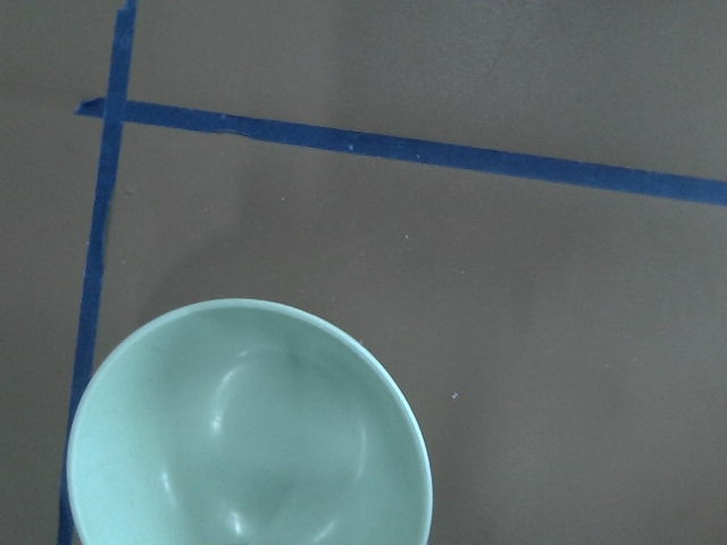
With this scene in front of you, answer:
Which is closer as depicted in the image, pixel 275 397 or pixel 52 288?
pixel 275 397

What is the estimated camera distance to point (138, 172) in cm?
24.6

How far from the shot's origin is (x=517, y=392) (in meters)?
0.231

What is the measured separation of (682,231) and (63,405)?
295mm

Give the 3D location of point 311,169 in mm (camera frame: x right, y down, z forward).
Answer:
(-24, -45, 236)

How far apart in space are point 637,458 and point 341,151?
0.611 feet

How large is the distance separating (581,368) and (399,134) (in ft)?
0.423

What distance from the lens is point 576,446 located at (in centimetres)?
23.0

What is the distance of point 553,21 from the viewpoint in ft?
0.722

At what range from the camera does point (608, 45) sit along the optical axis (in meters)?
0.218

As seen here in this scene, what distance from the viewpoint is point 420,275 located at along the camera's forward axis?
0.765 ft

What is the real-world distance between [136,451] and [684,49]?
28.3 centimetres

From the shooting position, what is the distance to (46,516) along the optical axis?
0.859 feet

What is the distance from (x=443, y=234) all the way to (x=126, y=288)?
5.95 inches

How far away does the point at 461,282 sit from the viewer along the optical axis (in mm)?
231

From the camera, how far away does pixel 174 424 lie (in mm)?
229

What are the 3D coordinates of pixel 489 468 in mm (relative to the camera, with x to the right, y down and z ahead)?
(55, 88, 235)

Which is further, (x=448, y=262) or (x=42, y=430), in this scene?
(x=42, y=430)

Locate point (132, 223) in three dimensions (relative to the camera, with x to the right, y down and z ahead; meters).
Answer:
(-0.110, -0.023, 0.247)

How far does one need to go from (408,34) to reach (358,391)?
0.156 meters
